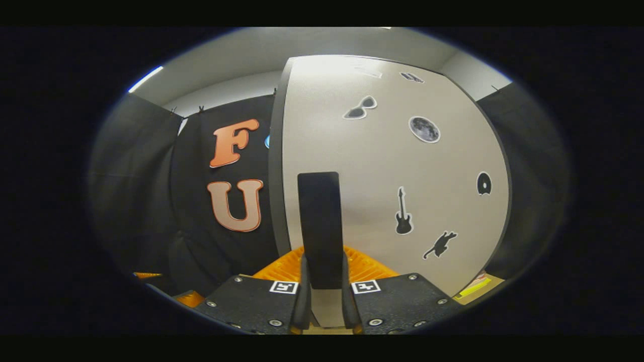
How far from the point at [388, 288] is the point at [317, 270]? Give it in mm.
The distance is about 75 mm.

Based on this photo, what's the distance between the point at [445, 222] and the point at [399, 158]? Give it in mm.
Around 117 mm.

The point at [317, 270] or the point at [445, 222], which one's closer?
The nearer one is the point at [317, 270].

Depth of the point at [388, 288] from the viewer? Give it in mm.
65 mm or so.

Of the two, the point at [431, 116] and the point at [315, 239], which one is farther back?
The point at [431, 116] is further away.

does the point at [239, 194] exceed 350 mm in distance from the camera
yes

What depth does the camera see the point at [399, 158] at? Give it in mm.
Depth: 169 mm.

how far is the point at [239, 194] from the point at [315, 239] in real life
Give it in mm.
Looks like 597 mm.

